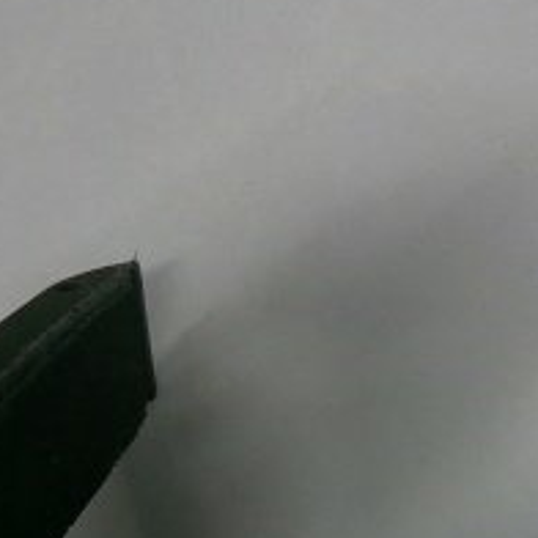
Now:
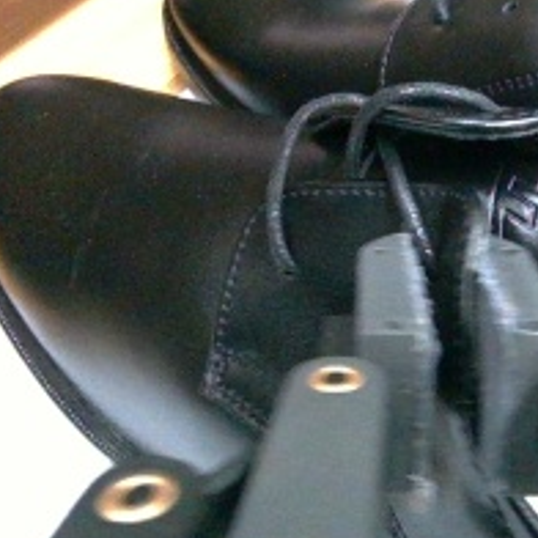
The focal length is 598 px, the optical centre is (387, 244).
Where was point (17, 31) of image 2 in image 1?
out of view
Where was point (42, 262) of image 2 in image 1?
out of view
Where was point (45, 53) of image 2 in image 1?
out of view
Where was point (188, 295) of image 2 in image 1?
out of view
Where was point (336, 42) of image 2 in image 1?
out of view
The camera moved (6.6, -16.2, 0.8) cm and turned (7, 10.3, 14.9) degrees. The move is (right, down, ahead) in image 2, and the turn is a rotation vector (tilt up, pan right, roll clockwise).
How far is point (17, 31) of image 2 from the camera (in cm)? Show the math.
In image 1: out of view, so can't triangulate
Depth by eye ~ 26.8 cm
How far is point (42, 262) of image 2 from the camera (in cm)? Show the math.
In image 1: out of view, so can't triangulate
Depth by eye ~ 16.0 cm
